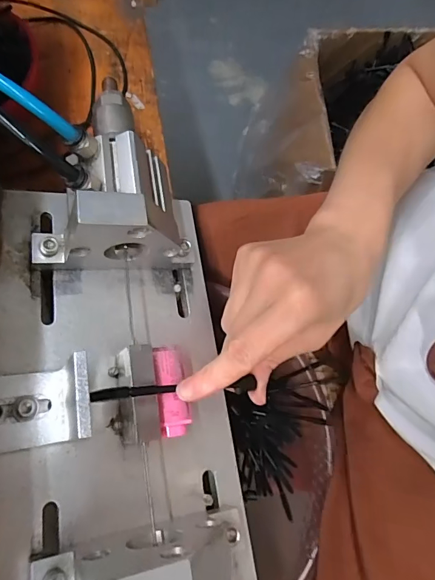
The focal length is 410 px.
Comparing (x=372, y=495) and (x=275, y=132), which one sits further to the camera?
(x=275, y=132)

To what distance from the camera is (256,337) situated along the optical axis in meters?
0.218

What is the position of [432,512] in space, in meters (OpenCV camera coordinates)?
(0.177, 0.182, 0.399)

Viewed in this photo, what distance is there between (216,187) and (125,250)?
1.400 meters

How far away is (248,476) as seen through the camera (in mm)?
552

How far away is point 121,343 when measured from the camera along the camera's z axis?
25.8cm

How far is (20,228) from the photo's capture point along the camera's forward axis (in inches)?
9.87

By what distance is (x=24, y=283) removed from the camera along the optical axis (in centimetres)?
24.1

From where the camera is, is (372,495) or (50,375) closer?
(50,375)

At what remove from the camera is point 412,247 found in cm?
39.2

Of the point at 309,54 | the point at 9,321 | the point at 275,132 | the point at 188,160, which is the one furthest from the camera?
the point at 188,160

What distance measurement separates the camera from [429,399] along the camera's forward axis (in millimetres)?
352

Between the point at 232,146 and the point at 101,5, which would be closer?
the point at 101,5

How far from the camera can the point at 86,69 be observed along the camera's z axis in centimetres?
35.2

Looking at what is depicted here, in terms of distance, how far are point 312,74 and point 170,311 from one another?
0.630 metres

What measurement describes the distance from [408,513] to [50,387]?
334 mm

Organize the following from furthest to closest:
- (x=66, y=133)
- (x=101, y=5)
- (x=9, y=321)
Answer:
(x=101, y=5)
(x=9, y=321)
(x=66, y=133)

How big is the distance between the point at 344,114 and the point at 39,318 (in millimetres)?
798

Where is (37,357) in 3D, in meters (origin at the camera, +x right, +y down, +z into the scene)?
(-0.104, 0.038, 0.234)

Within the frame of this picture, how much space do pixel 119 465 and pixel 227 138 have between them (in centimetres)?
145.0

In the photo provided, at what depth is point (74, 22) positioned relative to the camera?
0.360 metres

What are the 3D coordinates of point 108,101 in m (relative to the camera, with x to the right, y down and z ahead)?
(-0.074, -0.130, 0.260)

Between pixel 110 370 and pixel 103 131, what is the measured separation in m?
0.153
